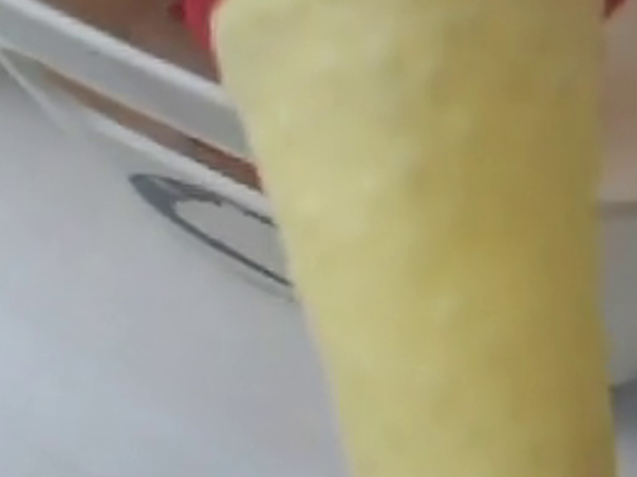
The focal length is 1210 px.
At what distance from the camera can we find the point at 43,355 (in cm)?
29.9

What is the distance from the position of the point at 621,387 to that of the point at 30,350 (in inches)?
5.55

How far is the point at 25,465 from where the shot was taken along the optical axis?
29.0 centimetres

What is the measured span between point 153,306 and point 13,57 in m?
0.12

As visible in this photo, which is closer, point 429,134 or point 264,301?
point 429,134

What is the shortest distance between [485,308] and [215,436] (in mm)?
183

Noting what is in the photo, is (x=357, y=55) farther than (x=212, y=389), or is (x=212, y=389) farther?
(x=212, y=389)

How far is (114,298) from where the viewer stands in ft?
0.99

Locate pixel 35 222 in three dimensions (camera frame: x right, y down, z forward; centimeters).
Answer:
(-6.9, -0.4, 31.2)

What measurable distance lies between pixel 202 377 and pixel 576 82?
0.19 m

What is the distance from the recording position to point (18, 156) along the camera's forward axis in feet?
1.05

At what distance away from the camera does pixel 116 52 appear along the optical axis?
15.2 cm

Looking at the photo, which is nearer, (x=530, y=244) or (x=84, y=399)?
(x=530, y=244)

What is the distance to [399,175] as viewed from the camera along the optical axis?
0.11 metres

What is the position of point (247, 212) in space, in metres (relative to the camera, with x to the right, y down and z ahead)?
(-0.012, -0.004, 0.213)

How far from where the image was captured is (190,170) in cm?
20.2

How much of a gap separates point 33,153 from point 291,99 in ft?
0.70

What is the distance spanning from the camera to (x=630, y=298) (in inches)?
7.45

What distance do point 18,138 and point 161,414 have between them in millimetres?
83

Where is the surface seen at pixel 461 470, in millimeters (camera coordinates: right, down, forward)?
(13, 22, 114)

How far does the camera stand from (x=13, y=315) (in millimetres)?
304
